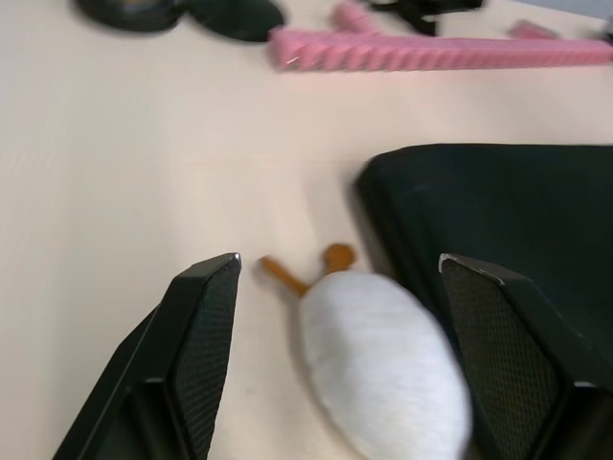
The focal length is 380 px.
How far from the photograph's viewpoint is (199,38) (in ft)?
1.065

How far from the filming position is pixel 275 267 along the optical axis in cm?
18.6

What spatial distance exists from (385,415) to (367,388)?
0.040ft

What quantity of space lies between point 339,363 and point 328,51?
0.871 ft

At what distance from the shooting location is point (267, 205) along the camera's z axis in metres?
0.218

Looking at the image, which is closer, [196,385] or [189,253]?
[196,385]

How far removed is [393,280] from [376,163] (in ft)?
0.258

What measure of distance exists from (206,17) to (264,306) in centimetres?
29.0

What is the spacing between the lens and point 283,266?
0.620 ft

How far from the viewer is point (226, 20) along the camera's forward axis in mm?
342

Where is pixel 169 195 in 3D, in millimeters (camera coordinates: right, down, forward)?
(-77, -18, 207)

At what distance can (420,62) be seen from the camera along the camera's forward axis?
38.2cm

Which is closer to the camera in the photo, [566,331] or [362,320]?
[566,331]

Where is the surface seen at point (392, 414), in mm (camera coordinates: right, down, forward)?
(34, 76, 153)

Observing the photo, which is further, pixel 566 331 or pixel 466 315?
pixel 466 315

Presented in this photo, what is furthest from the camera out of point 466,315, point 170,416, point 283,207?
point 283,207

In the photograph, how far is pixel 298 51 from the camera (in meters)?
0.319

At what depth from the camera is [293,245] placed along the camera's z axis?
0.203 metres

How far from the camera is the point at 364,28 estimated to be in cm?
40.1

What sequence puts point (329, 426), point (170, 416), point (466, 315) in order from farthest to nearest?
1. point (329, 426)
2. point (466, 315)
3. point (170, 416)

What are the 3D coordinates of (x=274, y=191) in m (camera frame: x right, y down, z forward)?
(-0.020, -0.022, 0.227)

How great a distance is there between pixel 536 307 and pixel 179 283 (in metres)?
0.067

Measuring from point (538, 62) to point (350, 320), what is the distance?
47.2 centimetres
